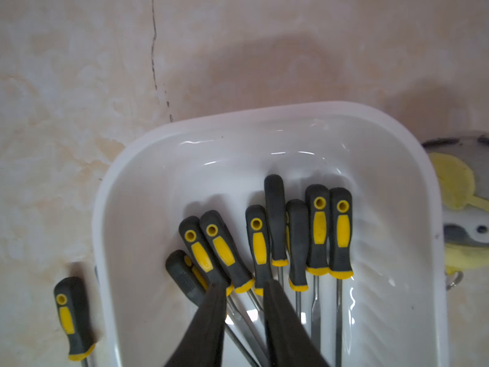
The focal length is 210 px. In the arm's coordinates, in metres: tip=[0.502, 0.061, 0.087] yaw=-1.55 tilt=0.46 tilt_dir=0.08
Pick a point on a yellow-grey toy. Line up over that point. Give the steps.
Yellow-grey toy: at (470, 197)
Spot straight below the gripper: (244, 248)
Gap right in the image ≈ 0.123 m
Gap up in the image ≈ 0.043 m
Image right, in the arm's axes = (cos(yaw), sin(yaw)) = (cos(-1.55), sin(-1.55)) = (0.021, -1.000)
Image up, in the arm's axes = (-sin(yaw), cos(yaw)) = (1.000, 0.021)
Move = gap right * image right + gap up * image up = 0.123 * (0.021, -1.000) + 0.043 * (1.000, 0.021) = (0.046, -0.122) m
Goal = tip + move = (0.502, 0.061) + (0.046, -0.122) = (0.548, -0.061) m
Distance to move = sqrt(0.046^2 + (-0.122)^2) = 0.130 m
Lined up to begin with (within 0.02 m)? 0.130 >= 0.02, so no
